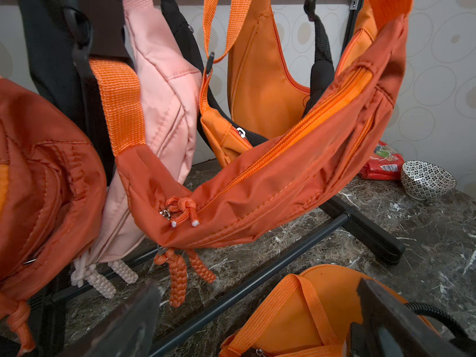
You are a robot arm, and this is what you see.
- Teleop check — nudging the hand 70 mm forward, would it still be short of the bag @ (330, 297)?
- Yes
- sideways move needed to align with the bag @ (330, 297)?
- Right by 121 mm
